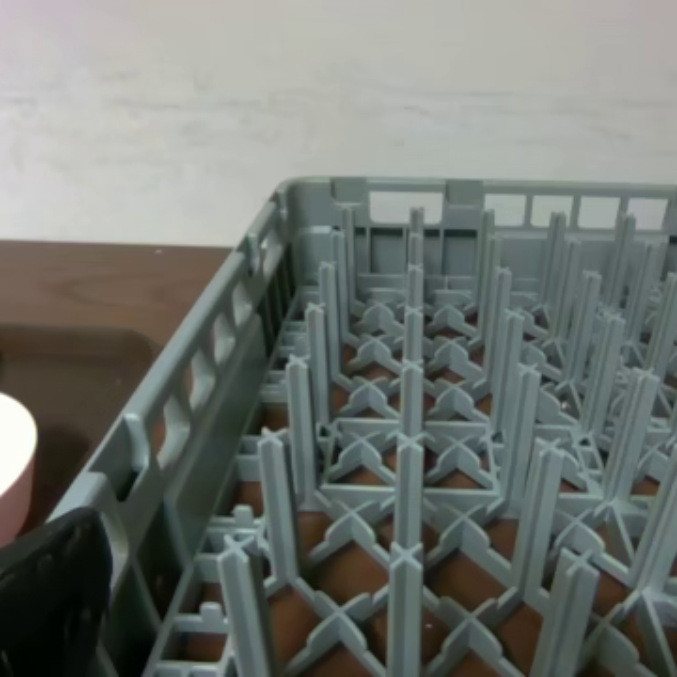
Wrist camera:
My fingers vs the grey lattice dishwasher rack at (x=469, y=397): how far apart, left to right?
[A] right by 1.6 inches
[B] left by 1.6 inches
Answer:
A
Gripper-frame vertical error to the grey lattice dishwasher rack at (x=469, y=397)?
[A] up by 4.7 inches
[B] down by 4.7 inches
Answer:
B
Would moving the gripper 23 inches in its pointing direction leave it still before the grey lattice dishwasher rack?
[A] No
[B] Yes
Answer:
A
